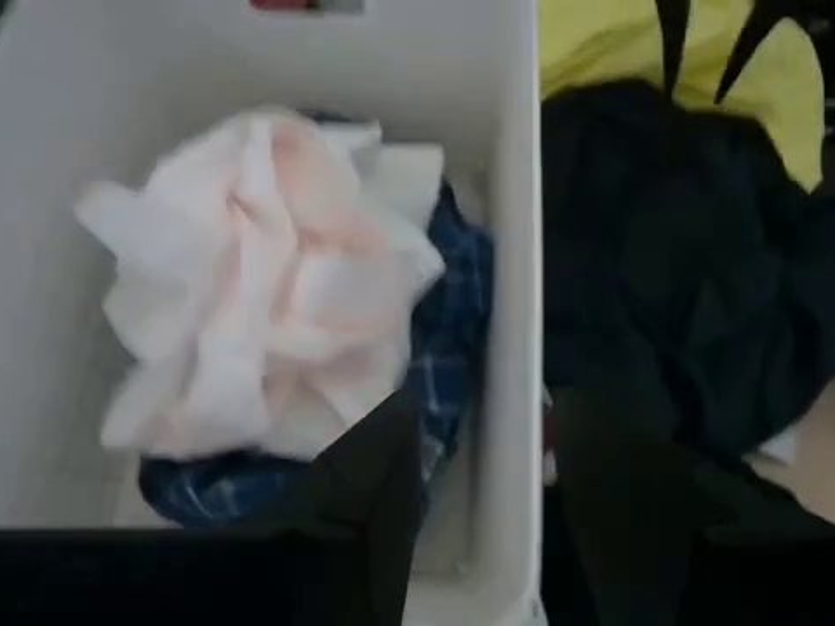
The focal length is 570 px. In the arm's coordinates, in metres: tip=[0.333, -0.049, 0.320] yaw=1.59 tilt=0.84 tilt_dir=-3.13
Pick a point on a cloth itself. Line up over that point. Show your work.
Cloth itself: at (374, 506)
Where the gripper would land: (454, 563)
Error right in the image ≈ -0.017 m
Error up in the image ≈ -0.024 m (measured parallel to the ground, though from here the point appears above the landing spot)
Image right, in the arm's axes = (cos(yaw), sin(yaw)) = (cos(1.59), sin(1.59)) = (-0.019, 1.000)
Image up, in the arm's axes = (-sin(yaw), cos(yaw)) = (-1.000, -0.019)
Move = error right × image right + error up × image up = -0.017 × (-0.019, 1.000) + (-0.024) × (-1.000, -0.019) = (0.024, -0.017) m
New position = tip + move = (0.333, -0.049) + (0.024, -0.017) = (0.357, -0.066) m
Length of the move = √(0.024² + (-0.017)²) = 0.029 m
Already lined up (within 0.02 m)? 0.029 ≥ 0.02, so no
